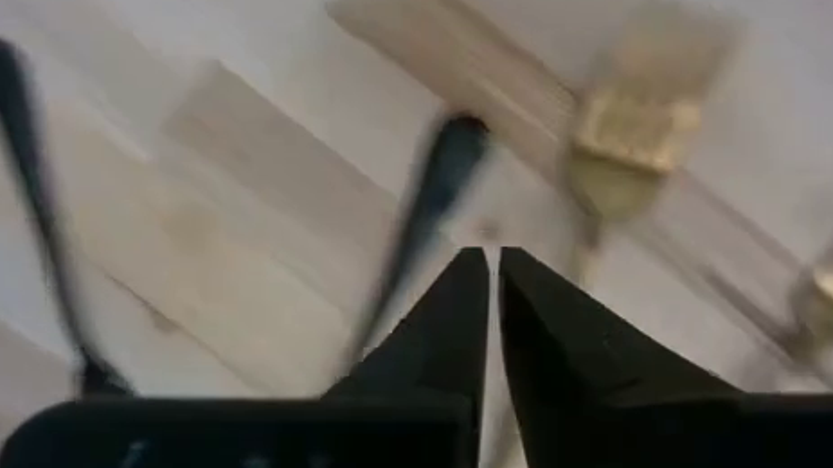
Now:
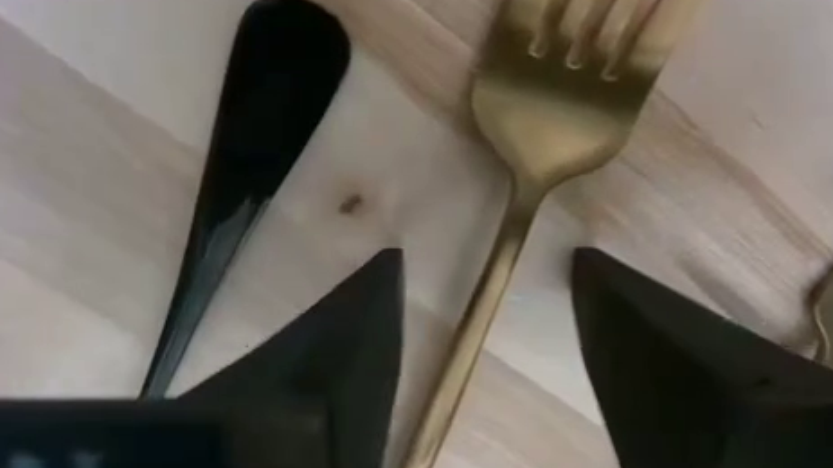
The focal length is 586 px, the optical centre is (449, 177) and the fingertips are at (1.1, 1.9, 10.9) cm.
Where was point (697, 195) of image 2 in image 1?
[710, 228]
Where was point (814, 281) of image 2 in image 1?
[794, 287]
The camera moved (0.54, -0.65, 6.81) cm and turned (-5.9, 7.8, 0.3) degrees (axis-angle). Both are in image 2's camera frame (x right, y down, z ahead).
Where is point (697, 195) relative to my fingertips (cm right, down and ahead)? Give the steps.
Same point in image 1: (710, 228)
Lens distortion: small
Without the rotation = (710, 228) rotated by (5.9, -7.8, -0.3) degrees = (619, 165)
Disparity in x = 619 − 697 = -78 px
Pixels from centre = 619 − 449 = 170 px
Depth = (focal length × move right − pixels from centre × move ahead) / disparity = (586 × 0.54 − 170 × 6.81) / (-78) = (316.44 − 1157.7) / (-78) = -841.26 / (-78) = 10.8 cm
Right of the camera = (x − centre x) × depth / focal length = (697 − 449) × 10.8 / 586 = 4.6 cm
Down from the camera = (y − centre y) × depth / focal length = (195 − 177) × 10.8 / 586 = 0.3 cm
Offset = (right, down, depth) − fingertips = (4.6, 0.3, 10.8) − (1.1, 1.9, 10.9) = (3.5, -1.6, -0.1) cm
Between the fingers? maybe
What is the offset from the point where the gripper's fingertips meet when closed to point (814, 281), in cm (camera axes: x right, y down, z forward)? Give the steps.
Same point in image 1: (794, 287)
Lens distortion: small
Without the rotation = (794, 287) rotated by (5.9, -7.8, -0.3) degrees = (691, 219)
Disparity in x = 691 − 814 = -123 px
Pixels from centre = 691 − 449 = 242 px
Depth = (focal length × move right − pixels from centre × move ahead) / disparity = (586 × 0.54 − 242 × 6.81) / (-123) = (316.44 − 1648.02) / (-123) = -1331.58 / (-123) = 10.8 cm
Right of the camera = (x − centre x) × depth / focal length = (814 − 449) × 10.8 / 586 = 6.7 cm
Down from the camera = (y − centre y) × depth / focal length = (281 − 177) × 10.8 / 586 = 1.9 cm
Offset = (right, down, depth) − fingertips = (6.7, 1.9, 10.8) − (1.1, 1.9, 10.9) = (5.6, 0.0, -0.1) cm
Between the fingers? no
